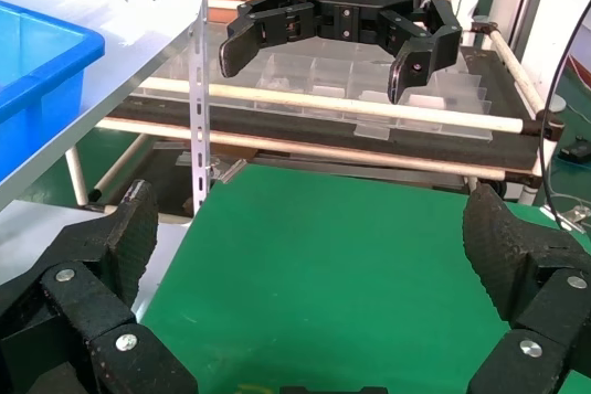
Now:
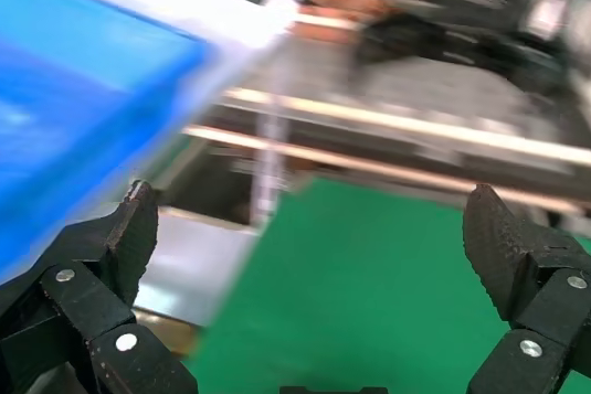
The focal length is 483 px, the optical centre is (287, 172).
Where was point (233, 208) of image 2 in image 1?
[184, 202]
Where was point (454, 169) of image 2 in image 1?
[386, 145]
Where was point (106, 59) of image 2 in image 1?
out of view
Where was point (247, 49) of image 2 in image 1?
[161, 38]
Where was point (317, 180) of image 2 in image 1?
[250, 166]
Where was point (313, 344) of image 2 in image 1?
[248, 329]
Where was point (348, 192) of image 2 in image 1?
[281, 176]
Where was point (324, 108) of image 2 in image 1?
[255, 94]
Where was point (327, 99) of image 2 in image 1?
[258, 85]
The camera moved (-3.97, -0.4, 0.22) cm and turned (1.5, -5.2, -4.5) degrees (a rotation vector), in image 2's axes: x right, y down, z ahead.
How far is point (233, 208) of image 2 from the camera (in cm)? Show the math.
Match in image 1: (184, 202)
Lens distortion: small
Corrected for the turn = (184, 202) rotated by (-1.5, 5.2, 4.5) degrees = (226, 208)
Parallax in x = 226 - 233 = -7 px, too small to triangulate
Depth ≈ 151.1 cm
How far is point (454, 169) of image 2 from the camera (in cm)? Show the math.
Match in image 1: (386, 145)
Lens distortion: small
Corrected for the turn = (386, 145) rotated by (-1.5, 5.2, 4.5) degrees = (434, 167)
Parallax in x = 434 - 454 = -20 px
Pixels from centre = 434 - 287 = 147 px
Depth = (focal length · move right - pixels from centre · move ahead) / parallax = (483 · (-3.97) - 147 · 0.22) / (-20) = (-1917.51 - 32.34) / (-20) = -1949.85 / (-20) = 97.5 cm
